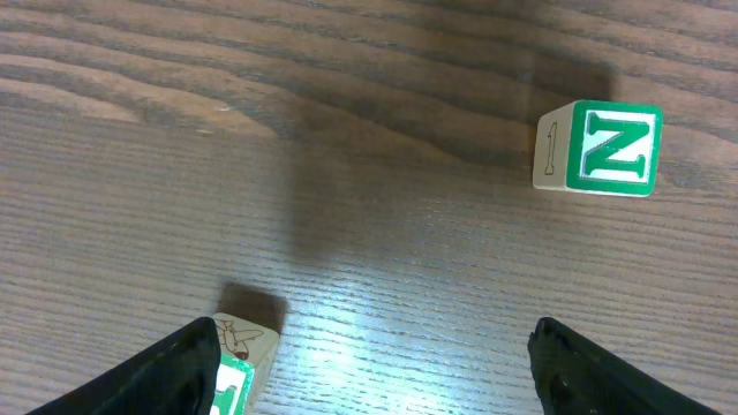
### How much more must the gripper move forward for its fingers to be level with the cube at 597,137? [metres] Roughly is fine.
0.05 metres

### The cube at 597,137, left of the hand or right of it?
Right

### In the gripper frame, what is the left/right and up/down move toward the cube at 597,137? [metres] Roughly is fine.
Right 0.07 metres, up 0.04 metres

